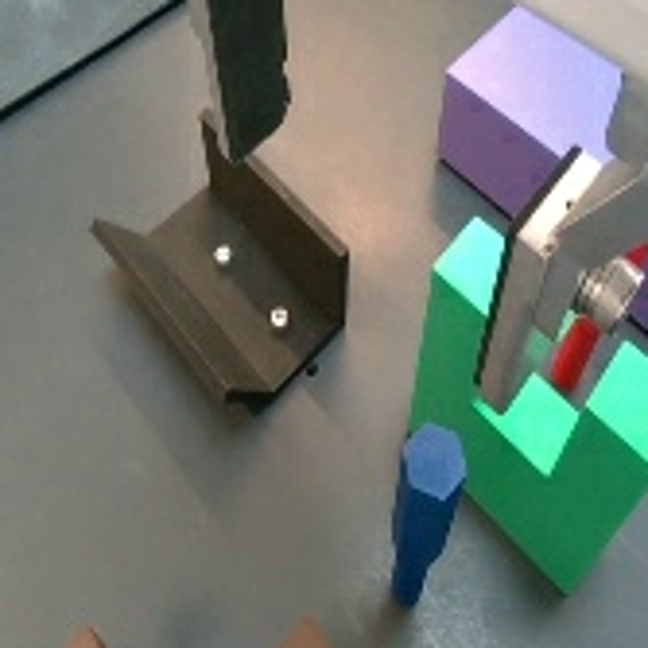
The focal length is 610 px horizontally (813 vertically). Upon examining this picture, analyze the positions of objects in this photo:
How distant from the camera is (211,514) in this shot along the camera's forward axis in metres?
0.303

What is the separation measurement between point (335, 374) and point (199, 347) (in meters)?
0.078

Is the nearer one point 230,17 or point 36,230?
point 230,17

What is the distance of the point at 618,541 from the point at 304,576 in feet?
0.512

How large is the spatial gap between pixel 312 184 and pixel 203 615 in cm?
22.0

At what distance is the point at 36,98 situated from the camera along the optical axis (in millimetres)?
454

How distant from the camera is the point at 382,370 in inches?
13.38

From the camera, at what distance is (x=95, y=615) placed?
281 mm

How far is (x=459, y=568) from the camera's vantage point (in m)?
0.288

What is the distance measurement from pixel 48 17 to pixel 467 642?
42.8 cm

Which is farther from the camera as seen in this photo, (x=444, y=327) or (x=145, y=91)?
(x=145, y=91)

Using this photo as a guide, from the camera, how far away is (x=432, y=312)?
0.258 meters

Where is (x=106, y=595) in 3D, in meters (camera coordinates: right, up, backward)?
(-0.103, -0.097, -0.285)

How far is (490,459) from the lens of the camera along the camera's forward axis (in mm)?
276

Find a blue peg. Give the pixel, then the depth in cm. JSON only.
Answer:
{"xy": [421, 514], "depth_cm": 21.1}

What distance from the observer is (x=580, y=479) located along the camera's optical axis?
23.5cm

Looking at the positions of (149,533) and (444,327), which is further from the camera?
(149,533)

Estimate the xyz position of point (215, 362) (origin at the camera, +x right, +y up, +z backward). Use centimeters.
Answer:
(-5.4, -1.5, -30.4)
